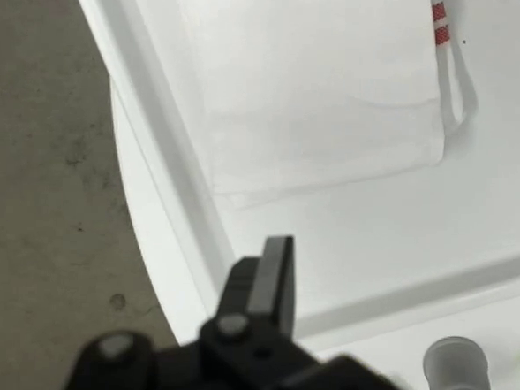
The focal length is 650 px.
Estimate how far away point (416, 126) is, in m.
0.396
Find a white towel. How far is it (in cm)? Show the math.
Pixel: (312, 2)
Edges: (197, 74), (448, 32)
Apparent span = √((448 − 197)² + (74 − 32)²) = 254 px
Actual span ≈ 15.7 cm
Distance = focal length × actual span ÷ apparent span = 650 × 15.7 ÷ 254 = 40.2 cm
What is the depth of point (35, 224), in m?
1.207
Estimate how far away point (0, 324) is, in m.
1.270
